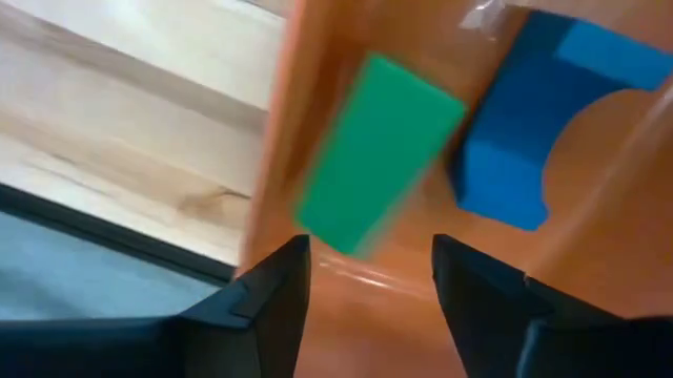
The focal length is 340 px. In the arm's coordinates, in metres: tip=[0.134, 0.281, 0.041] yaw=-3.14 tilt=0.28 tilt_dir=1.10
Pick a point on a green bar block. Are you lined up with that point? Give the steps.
Green bar block: at (378, 156)
Spot straight below the gripper: (378, 219)
Error right in the image ≈ -0.001 m
Error up in the image ≈ 0.024 m
Image right, in the arm's axes = (cos(yaw), sin(yaw)) = (cos(-3.14), sin(-3.14)) = (-1.000, -0.002)
Image up, in the arm's axes = (-sin(yaw), cos(yaw)) = (0.002, -1.000)
Move = error right × image right + error up × image up = -0.001 × (-1.000, -0.002) + 0.024 × (0.002, -1.000) = (0.001, -0.024) m
Goal = tip + move = (0.134, 0.281) + (0.001, -0.024) = (0.135, 0.257) m
Length of the move = √(0.001² + (-0.024)²) = 0.024 m
Lined up (within 0.02 m)? 0.024 ≥ 0.02, so no
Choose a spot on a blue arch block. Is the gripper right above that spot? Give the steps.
Blue arch block: at (536, 126)
Spot straight below the gripper: (378, 219)
Error right in the image ≈ 0.049 m
Error up in the image ≈ 0.031 m
Image right, in the arm's axes = (cos(yaw), sin(yaw)) = (cos(-3.14), sin(-3.14)) = (-1.000, -0.002)
Image up, in the arm's axes = (-sin(yaw), cos(yaw)) = (0.002, -1.000)
Move = error right × image right + error up × image up = 0.049 × (-1.000, -0.002) + 0.031 × (0.002, -1.000) = (-0.049, -0.031) m
Goal = tip + move = (0.134, 0.281) + (-0.049, -0.031) = (0.085, 0.250) m
Length of the move = √((-0.049)² + (-0.031)²) = 0.058 m
Lined up (within 0.02 m)? 0.058 ≥ 0.02, so no
